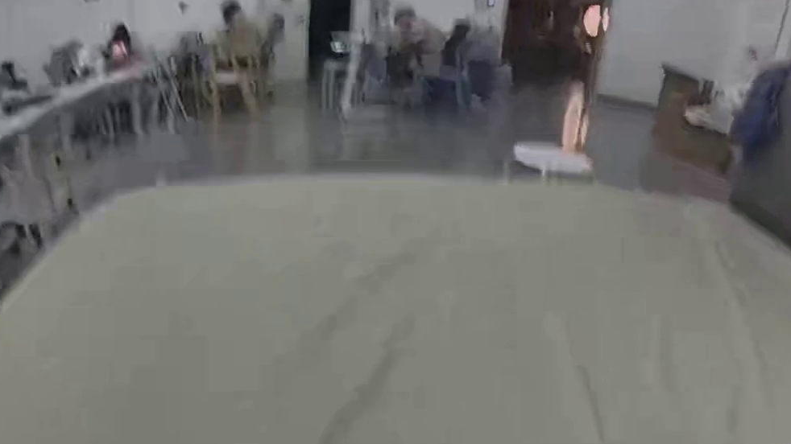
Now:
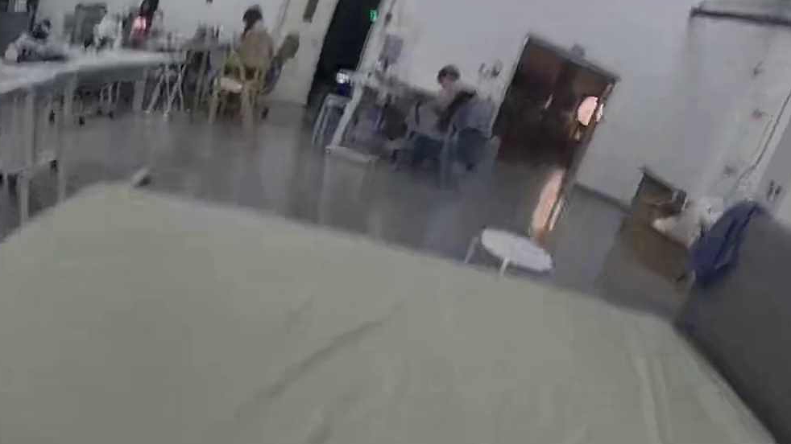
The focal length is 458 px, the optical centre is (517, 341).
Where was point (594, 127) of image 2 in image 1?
[603, 36]
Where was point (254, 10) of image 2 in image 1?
[231, 4]
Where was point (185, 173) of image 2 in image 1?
[202, 173]
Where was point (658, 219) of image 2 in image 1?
[689, 109]
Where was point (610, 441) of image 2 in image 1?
[692, 326]
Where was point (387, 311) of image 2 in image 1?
[430, 237]
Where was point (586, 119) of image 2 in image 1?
[593, 29]
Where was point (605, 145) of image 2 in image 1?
[618, 51]
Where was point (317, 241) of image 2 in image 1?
[345, 189]
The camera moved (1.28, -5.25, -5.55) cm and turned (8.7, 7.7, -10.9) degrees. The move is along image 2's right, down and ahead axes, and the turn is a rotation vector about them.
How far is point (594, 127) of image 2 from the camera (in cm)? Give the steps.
Same point in image 1: (603, 36)
Lens distortion: too large to triangulate
Depth by eye ≈ 693.5 cm
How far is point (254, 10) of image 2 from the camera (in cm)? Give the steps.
Same point in image 1: (231, 4)
Lens distortion: too large to triangulate
Depth by eye ≈ 363.5 cm
